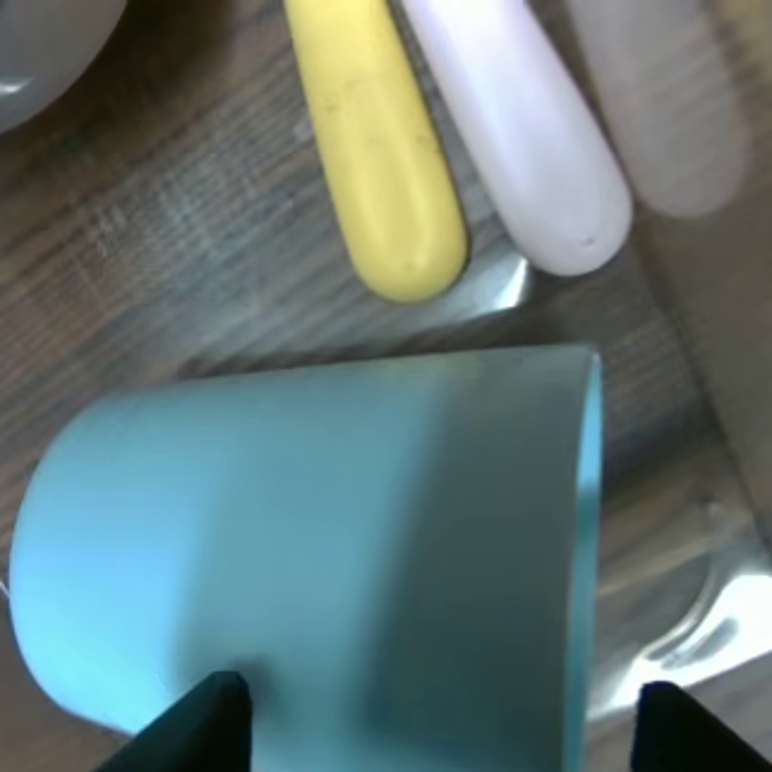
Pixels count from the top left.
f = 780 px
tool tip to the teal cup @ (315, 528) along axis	2 cm
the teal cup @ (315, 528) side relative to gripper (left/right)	left
